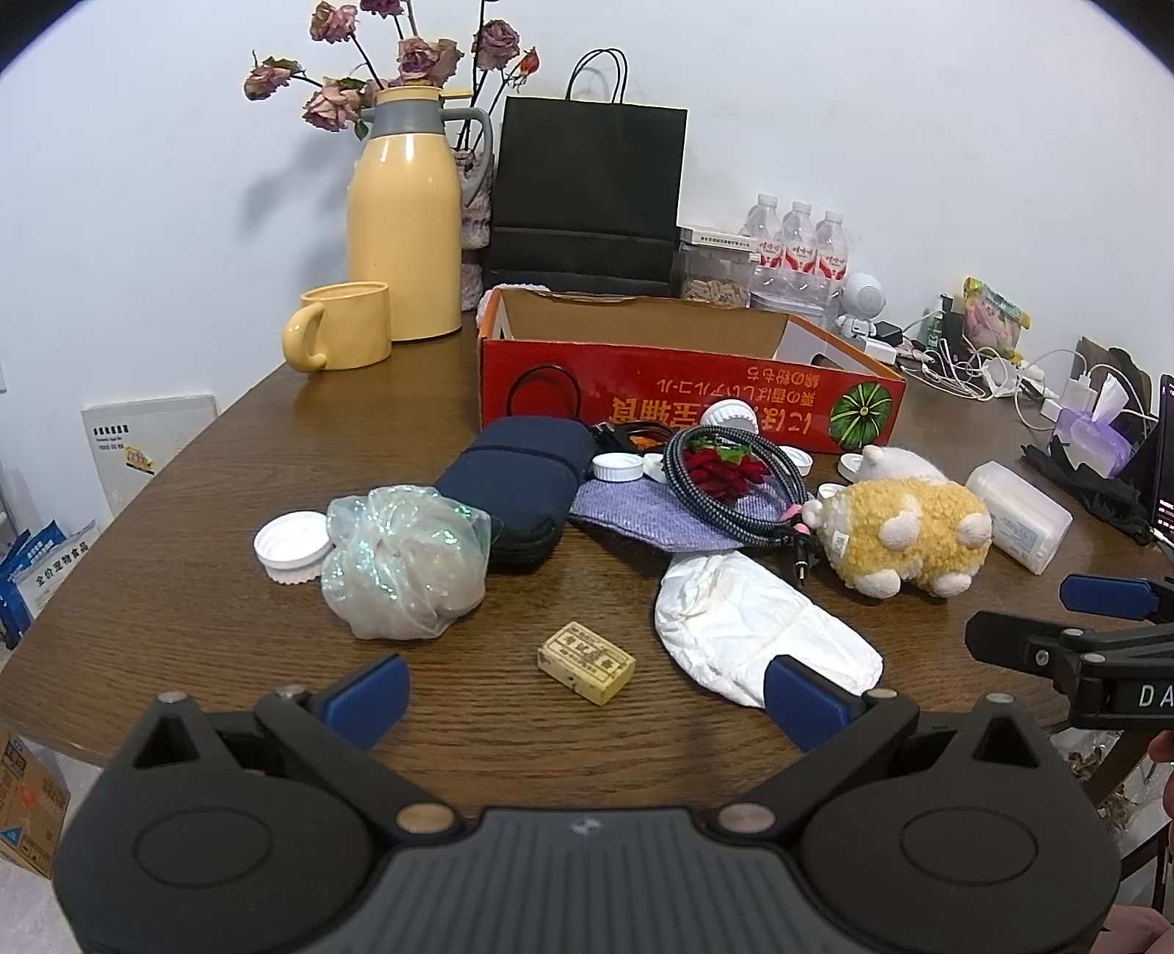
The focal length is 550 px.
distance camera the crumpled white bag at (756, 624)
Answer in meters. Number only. 0.220
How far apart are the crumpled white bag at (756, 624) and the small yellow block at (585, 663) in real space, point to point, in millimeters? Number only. 77
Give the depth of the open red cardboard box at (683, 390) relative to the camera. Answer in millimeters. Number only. 361
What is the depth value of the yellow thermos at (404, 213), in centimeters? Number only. 49.4
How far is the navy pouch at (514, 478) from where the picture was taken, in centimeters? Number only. 26.6
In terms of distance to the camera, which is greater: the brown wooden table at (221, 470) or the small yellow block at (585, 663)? brown wooden table
